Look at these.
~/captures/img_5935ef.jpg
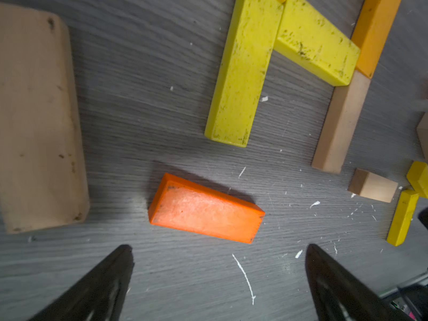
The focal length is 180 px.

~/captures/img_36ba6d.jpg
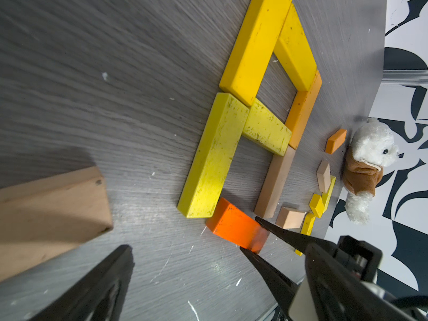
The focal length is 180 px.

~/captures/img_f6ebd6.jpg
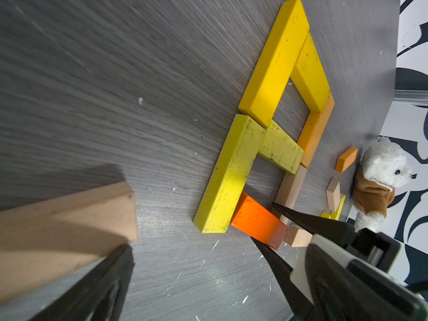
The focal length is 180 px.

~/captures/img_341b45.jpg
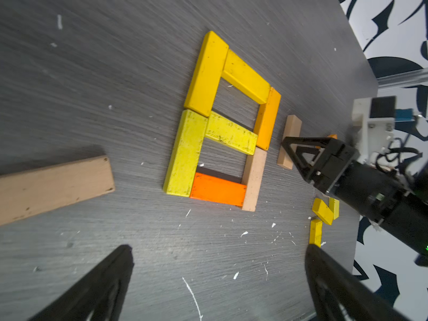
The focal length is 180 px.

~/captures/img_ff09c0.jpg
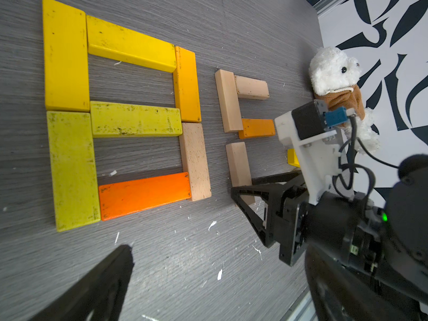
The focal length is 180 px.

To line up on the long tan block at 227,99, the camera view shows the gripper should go up.
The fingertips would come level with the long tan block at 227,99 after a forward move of 216 millimetres.
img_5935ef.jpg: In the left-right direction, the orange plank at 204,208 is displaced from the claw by 6 millimetres to the left.
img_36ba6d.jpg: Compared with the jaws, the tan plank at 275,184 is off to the right.
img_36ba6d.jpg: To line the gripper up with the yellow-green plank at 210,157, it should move 2 millimetres to the left and 28 millimetres up.
